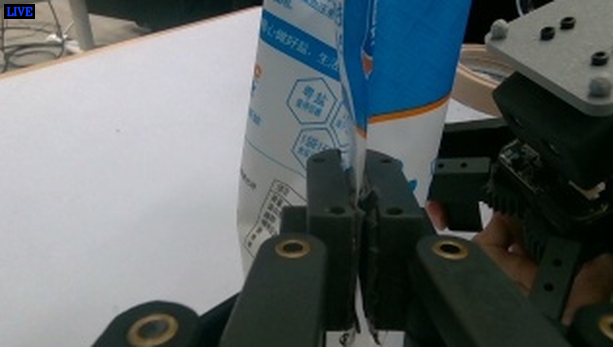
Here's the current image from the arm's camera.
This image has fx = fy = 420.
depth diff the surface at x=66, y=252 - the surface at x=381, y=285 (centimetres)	15
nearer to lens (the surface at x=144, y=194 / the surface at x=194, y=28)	surface at x=144, y=194
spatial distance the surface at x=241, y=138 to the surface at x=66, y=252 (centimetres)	15
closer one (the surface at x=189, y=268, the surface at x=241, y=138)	surface at x=189, y=268
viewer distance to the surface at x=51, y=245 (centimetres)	23
